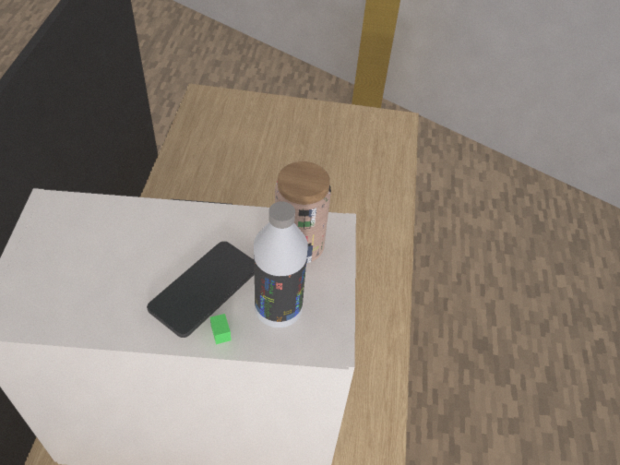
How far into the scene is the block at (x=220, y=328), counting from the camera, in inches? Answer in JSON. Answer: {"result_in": 31.6}
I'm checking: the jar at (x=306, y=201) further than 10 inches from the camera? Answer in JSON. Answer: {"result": true}
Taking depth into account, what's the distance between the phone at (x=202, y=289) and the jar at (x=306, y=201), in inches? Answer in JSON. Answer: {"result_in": 7.7}
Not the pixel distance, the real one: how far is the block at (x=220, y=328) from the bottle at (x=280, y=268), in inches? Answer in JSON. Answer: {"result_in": 5.3}
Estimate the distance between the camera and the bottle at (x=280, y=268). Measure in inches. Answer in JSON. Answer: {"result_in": 28.8}
